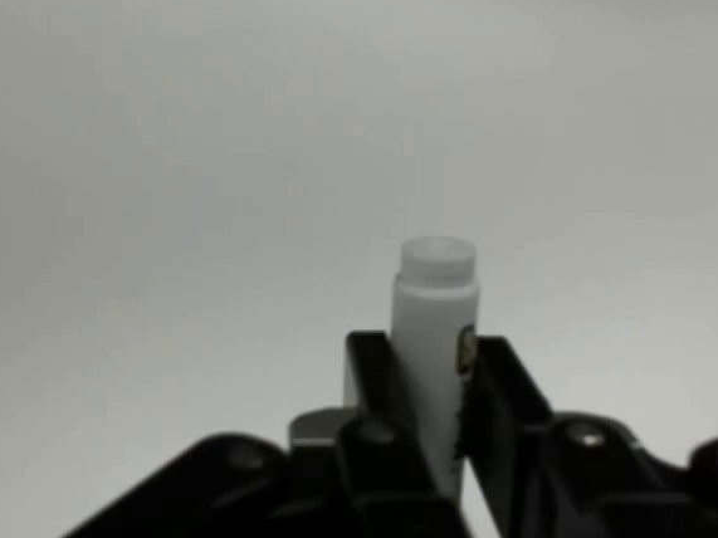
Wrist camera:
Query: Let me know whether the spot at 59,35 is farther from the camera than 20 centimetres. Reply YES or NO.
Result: YES
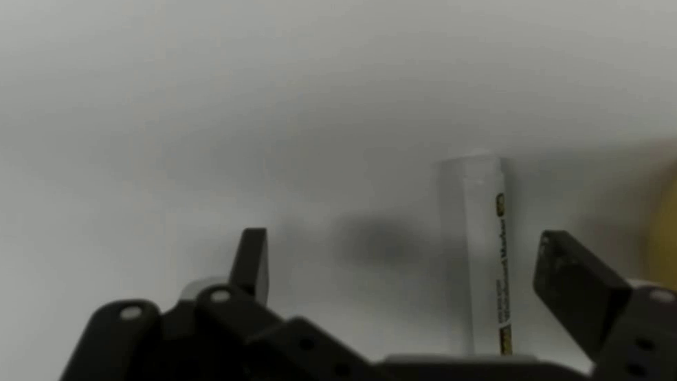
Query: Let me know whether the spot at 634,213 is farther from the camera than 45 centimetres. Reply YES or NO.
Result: NO
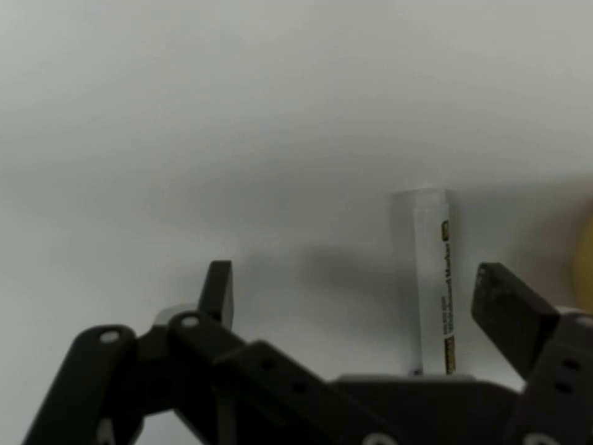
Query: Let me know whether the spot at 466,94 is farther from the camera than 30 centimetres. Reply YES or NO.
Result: NO
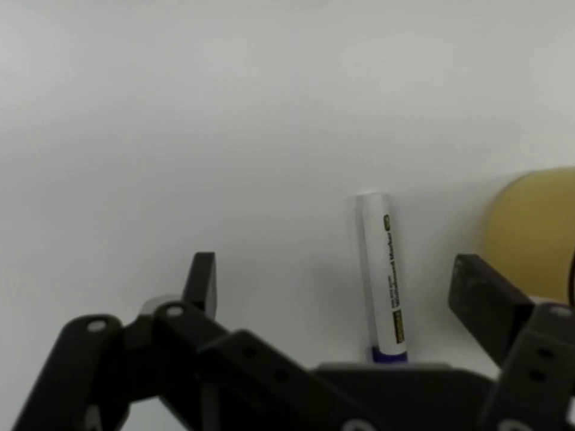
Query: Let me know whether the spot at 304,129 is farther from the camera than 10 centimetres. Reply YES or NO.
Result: YES
